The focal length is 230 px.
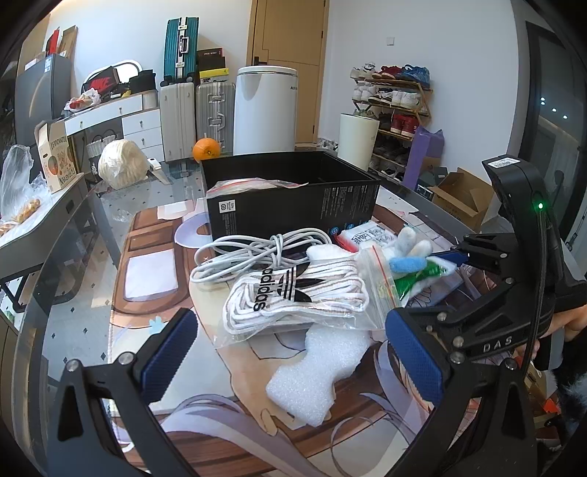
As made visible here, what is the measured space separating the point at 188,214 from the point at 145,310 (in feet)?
0.516

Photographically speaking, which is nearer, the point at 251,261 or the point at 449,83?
the point at 251,261

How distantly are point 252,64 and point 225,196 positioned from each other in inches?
96.06

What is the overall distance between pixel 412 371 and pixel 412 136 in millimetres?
1627

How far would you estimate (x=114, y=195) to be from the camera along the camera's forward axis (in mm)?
331

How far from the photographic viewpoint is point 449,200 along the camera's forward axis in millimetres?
1035

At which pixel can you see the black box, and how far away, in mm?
(294, 209), 201 mm

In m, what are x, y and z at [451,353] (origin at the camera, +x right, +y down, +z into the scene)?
(0.060, 0.041, 0.061)

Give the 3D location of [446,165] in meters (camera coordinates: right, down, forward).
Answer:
(1.127, -0.572, 1.297)

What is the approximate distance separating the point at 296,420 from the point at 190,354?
8.3 centimetres

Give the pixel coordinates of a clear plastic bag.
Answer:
[253, 184]

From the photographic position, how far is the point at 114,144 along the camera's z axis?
1.061ft

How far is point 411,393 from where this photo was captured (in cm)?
11.3

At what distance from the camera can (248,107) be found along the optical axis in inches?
15.23

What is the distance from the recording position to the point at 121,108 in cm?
113.2

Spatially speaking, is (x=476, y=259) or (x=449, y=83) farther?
(x=449, y=83)

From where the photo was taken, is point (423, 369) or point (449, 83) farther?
point (449, 83)

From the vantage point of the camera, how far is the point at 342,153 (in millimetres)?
434

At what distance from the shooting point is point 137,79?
1.094 meters
